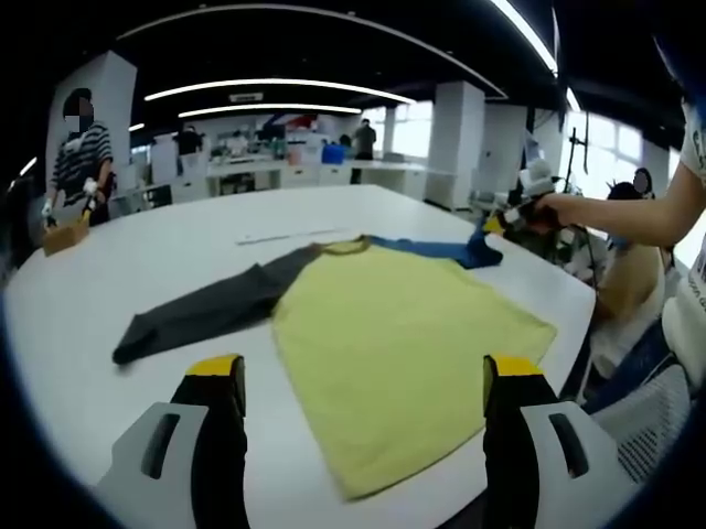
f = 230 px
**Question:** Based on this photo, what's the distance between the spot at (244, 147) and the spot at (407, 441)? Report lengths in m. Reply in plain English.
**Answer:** The real-world distance between the spot at (244, 147) and the spot at (407, 441) is approximately 5.921 m.

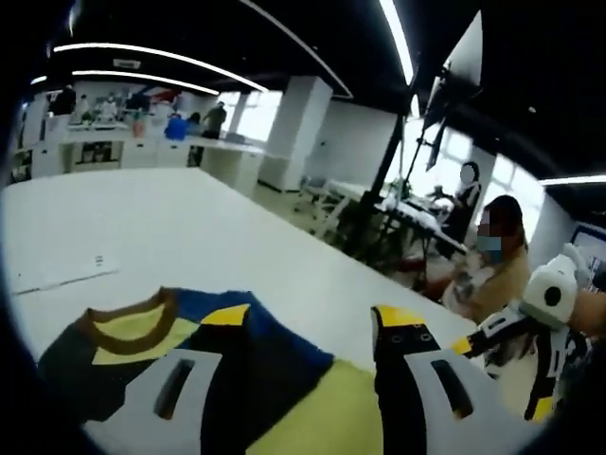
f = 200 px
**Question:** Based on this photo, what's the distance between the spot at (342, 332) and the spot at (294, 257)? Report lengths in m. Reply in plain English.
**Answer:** The real-world distance between the spot at (342, 332) and the spot at (294, 257) is approximately 0.195 m.

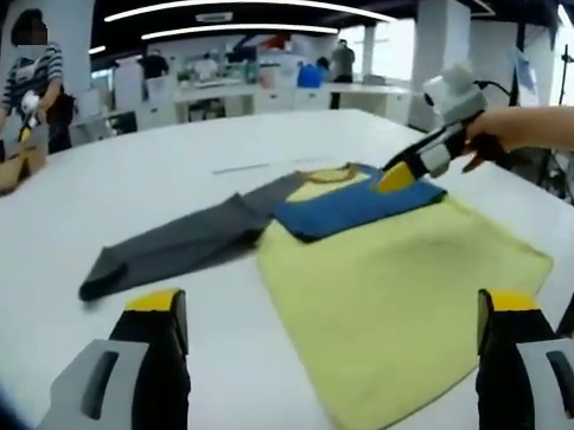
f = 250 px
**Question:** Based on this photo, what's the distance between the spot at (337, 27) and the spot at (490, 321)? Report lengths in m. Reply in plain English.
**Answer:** The real-world distance between the spot at (337, 27) and the spot at (490, 321) is approximately 7.231 m.

